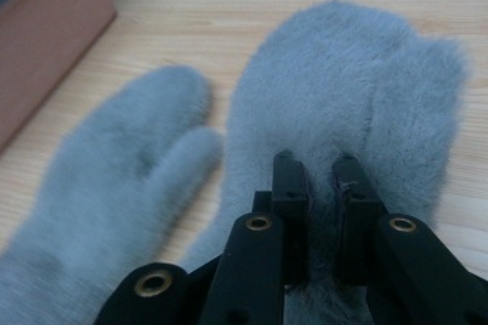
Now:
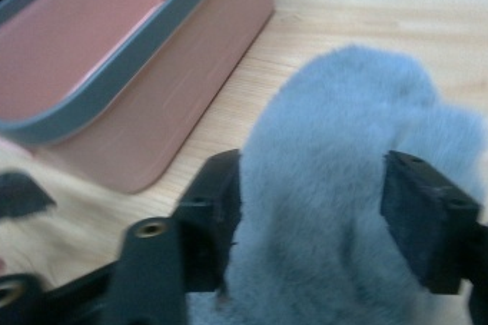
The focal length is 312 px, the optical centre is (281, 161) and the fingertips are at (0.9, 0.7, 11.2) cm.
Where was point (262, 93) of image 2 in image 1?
[99, 90]
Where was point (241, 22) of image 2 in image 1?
[70, 27]
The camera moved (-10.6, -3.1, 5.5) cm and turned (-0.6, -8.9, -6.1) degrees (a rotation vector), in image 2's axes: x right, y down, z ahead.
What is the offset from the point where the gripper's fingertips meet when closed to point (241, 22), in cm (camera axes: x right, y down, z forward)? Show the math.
In image 1: (70, 27)
Lens distortion: small
Without the rotation = (70, 27) rotated by (0.6, 8.9, 6.1) degrees = (147, 17)
Parallax in x = 147 - 241 = -94 px
Pixels from centre = 147 - 281 = -134 px
Depth = (focal length * move right - pixels from centre * move ahead) / parallax = (312 * (-10.6) - (-134) * 5.5) / (-94) = (-3307.2 - (-737)) / (-94) = -2570.2 / (-94) = 27.3 cm
Right of the camera = (x - centre x) * depth / focal length = (241 - 281) * 27.3 / 312 = -3.5 cm
Down from the camera = (y - centre y) * depth / focal length = (22 - 161) * 27.3 / 312 = -12.2 cm
Offset = (right, down, depth) - fingertips = (-3.5, -12.2, 27.3) - (0.9, 0.7, 11.2) = (-4.4, -12.9, 16.1) cm
Would closing now pinch that exact spot? no
